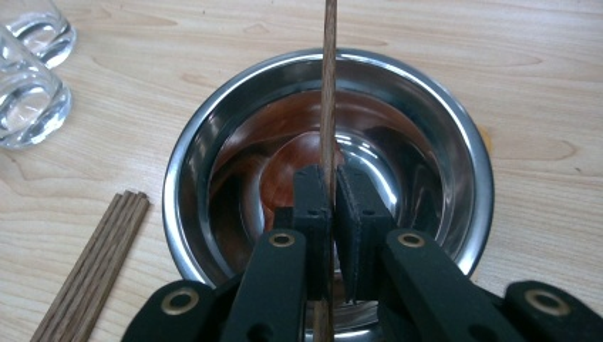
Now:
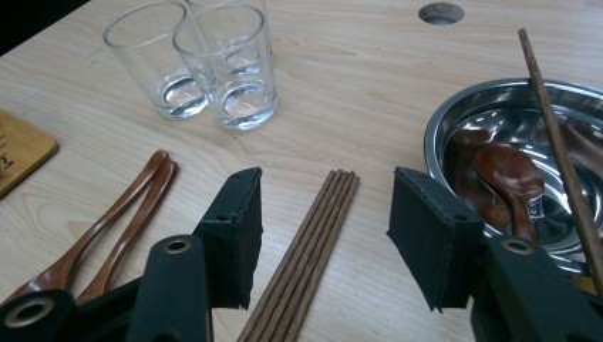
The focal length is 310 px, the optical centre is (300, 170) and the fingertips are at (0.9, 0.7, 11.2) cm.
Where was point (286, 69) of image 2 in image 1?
[91, 53]
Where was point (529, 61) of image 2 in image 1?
[327, 22]
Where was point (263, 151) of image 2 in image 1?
[45, 175]
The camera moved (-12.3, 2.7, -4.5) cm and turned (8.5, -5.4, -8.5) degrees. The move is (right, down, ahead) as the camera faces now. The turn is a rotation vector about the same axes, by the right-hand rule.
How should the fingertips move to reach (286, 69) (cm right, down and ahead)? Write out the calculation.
In image 1: (91, 53)
Lens distortion: small
With the camera's turn undone = (91, 53) rotated by (-8.5, 5.4, 8.5) degrees = (154, 83)
Parallax in x = 154 - 286 = -132 px
Pixels from centre = 154 - 300 = -146 px
Depth = (focal length * move right - pixels from centre * move ahead) / parallax = (310 * (-12.3) - (-146) * (-4.5)) / (-132) = (-3813 - 657) / (-132) = -4470 / (-132) = 33.9 cm
Right of the camera = (x - centre x) * depth / focal length = (286 - 300) * 33.9 / 310 = -1.5 cm
Down from the camera = (y - centre y) * depth / focal length = (69 - 170) * 33.9 / 310 = -11.0 cm
Offset = (right, down, depth) - fingertips = (-1.5, -11.0, 33.9) - (0.9, 0.7, 11.2) = (-2.4, -11.7, 22.7) cm
Between the fingers? no
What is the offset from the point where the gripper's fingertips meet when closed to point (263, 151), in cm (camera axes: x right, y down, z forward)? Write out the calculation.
In image 1: (45, 175)
Lens distortion: small
With the camera's turn undone = (45, 175) rotated by (-8.5, 5.4, 8.5) degrees = (88, 186)
Parallax in x = 88 - 263 = -175 px
Pixels from centre = 88 - 300 = -212 px
Depth = (focal length * move right - pixels from centre * move ahead) / parallax = (310 * (-12.3) - (-212) * (-4.5)) / (-175) = (-3813 - 954) / (-175) = -4767 / (-175) = 27.2 cm
Right of the camera = (x - centre x) * depth / focal length = (263 - 300) * 27.2 / 310 = -3.2 cm
Down from the camera = (y - centre y) * depth / focal length = (151 - 170) * 27.2 / 310 = -1.7 cm
Offset = (right, down, depth) - fingertips = (-3.2, -1.7, 27.2) - (0.9, 0.7, 11.2) = (-4.1, -2.4, 16.0) cm
Between the fingers? no
